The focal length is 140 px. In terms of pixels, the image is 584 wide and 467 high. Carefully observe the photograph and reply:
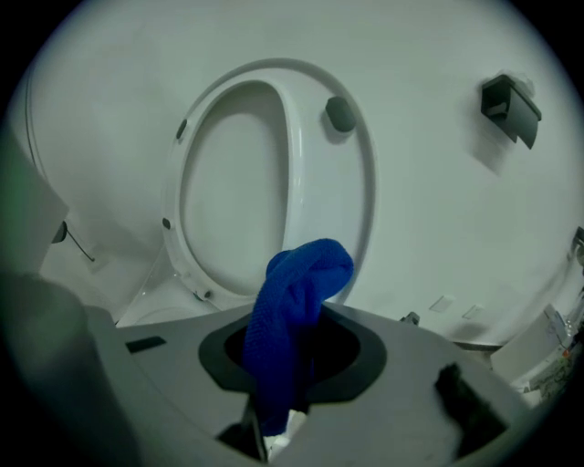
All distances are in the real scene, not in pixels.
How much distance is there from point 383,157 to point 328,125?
2.35 inches

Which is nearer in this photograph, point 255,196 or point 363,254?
point 363,254

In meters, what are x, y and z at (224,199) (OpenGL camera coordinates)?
(-0.107, 0.052, -0.197)

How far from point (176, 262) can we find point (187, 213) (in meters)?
0.147

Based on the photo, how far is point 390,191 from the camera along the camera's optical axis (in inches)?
4.24

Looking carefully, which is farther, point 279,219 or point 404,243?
point 279,219

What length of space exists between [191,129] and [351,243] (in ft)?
0.987

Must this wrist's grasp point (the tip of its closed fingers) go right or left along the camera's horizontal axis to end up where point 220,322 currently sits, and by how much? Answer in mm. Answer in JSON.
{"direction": "left", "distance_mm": 34}

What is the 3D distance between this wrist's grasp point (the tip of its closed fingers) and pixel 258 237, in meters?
0.101

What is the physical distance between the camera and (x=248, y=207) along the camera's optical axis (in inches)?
7.28

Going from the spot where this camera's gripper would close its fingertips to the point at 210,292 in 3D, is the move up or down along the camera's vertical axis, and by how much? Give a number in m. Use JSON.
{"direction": "down", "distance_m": 0.070}

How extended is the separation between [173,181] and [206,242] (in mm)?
140

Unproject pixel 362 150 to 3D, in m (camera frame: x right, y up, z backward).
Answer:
(0.060, 0.071, -0.102)

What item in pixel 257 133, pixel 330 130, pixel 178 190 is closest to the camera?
pixel 330 130

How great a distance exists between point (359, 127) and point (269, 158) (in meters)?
0.105

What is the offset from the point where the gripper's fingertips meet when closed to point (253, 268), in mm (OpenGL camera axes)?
(-54, -2, -95)

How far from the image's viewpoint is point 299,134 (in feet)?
0.410

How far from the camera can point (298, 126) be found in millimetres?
123

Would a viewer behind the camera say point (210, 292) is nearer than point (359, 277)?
No

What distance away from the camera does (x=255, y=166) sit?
16.6cm

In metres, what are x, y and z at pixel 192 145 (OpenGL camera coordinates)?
(-0.170, 0.147, -0.178)

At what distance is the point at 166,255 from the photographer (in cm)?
26.5

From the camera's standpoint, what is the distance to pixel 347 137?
0.347 feet

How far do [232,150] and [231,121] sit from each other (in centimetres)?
4.5

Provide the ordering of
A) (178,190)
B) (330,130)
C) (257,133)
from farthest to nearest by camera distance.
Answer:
(178,190) > (257,133) > (330,130)

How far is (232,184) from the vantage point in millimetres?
187

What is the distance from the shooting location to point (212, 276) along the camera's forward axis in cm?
24.6
